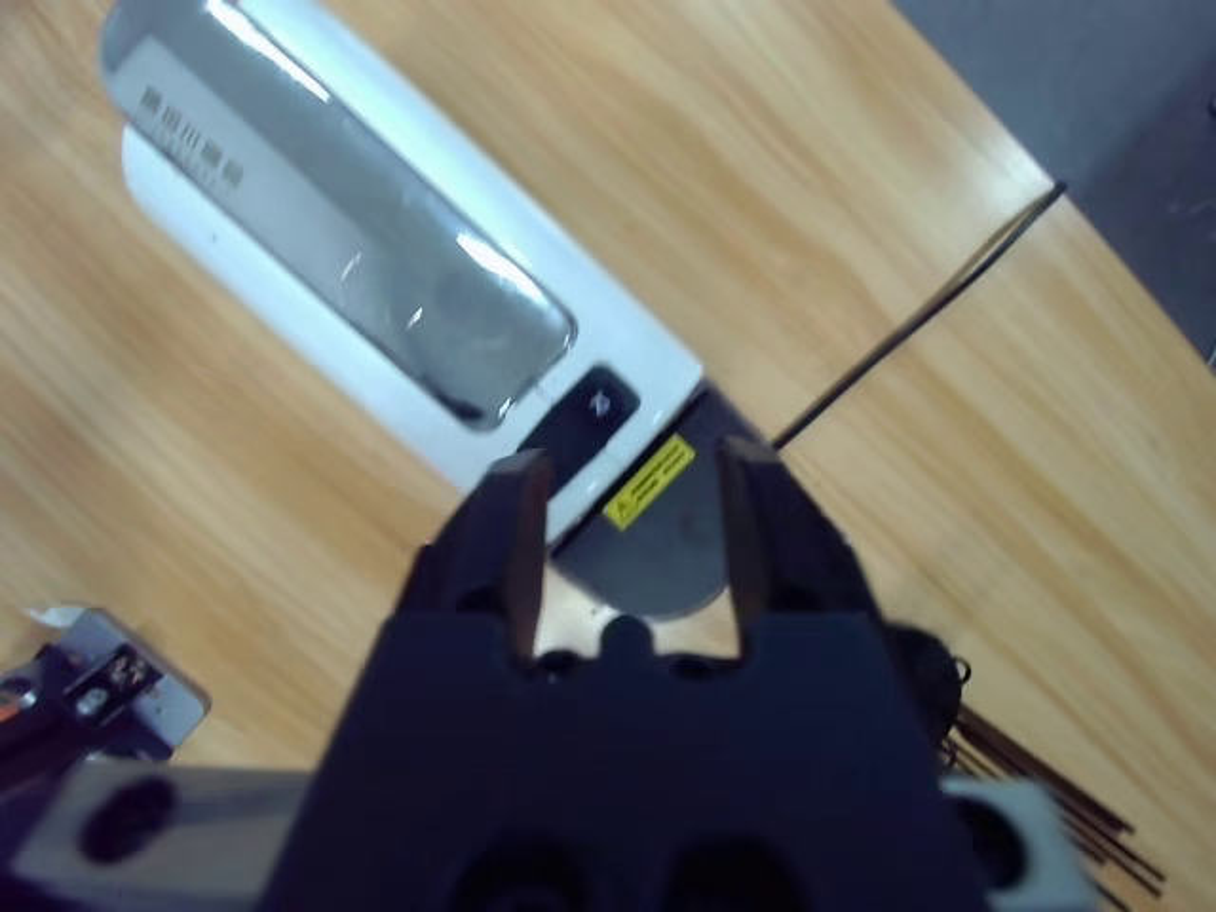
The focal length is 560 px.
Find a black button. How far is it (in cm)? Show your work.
Position in the image: (576, 428)
Edges: (555, 405), (600, 449)
Size in the image = sqrt((600 - 555)^2 + (449 - 405)^2) = 63 px
Physical size ≈ 2.0 cm
Depth = focal length * physical size / size in the image = 560 * 2.0 / 63 = 17.8 cm
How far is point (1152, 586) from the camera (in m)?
0.435
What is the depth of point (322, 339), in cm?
18.5
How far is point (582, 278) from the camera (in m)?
0.187
